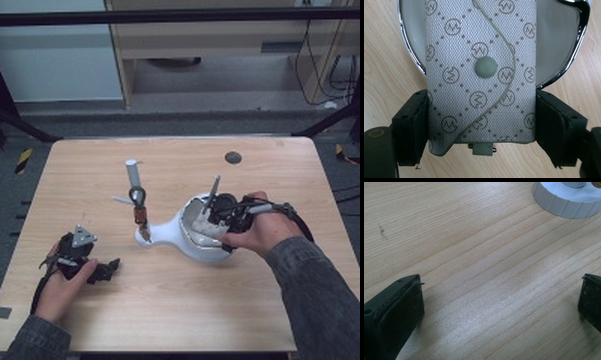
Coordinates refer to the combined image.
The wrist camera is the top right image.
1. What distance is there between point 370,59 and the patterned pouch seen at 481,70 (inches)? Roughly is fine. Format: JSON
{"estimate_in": 6}
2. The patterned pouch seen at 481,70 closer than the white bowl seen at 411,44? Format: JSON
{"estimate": true}
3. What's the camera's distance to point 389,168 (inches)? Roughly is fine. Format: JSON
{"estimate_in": 2}
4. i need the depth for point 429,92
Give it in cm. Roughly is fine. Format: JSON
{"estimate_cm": 8}
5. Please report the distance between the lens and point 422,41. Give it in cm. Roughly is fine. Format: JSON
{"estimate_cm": 12}
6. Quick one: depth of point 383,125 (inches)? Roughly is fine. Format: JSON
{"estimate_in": 7}
